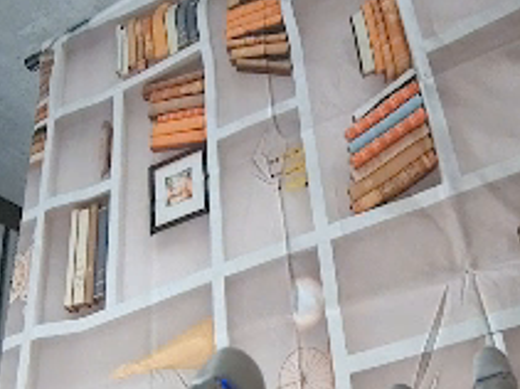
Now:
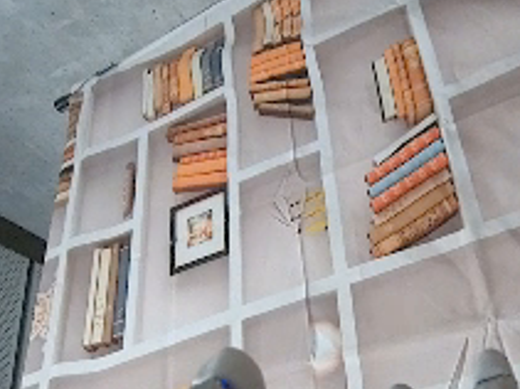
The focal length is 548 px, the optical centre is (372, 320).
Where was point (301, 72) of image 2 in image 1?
[278, 27]
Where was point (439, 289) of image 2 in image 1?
[418, 242]
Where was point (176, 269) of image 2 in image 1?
[156, 228]
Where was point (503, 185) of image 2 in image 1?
[481, 139]
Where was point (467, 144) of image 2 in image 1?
[445, 98]
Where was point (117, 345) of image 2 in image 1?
[98, 306]
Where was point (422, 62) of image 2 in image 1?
[400, 16]
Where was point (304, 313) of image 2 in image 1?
[285, 269]
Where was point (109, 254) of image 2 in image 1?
[88, 215]
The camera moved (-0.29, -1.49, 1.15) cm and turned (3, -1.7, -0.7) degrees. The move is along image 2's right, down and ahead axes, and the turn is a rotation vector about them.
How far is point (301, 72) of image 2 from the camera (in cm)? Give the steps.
In image 1: (278, 27)
Lens distortion: small, but non-square pixels can throw off triangulation
Depth by eye: about 78.2 cm
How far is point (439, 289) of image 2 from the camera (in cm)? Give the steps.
In image 1: (418, 242)
Lens distortion: small, but non-square pixels can throw off triangulation
Depth by eye: about 56.9 cm
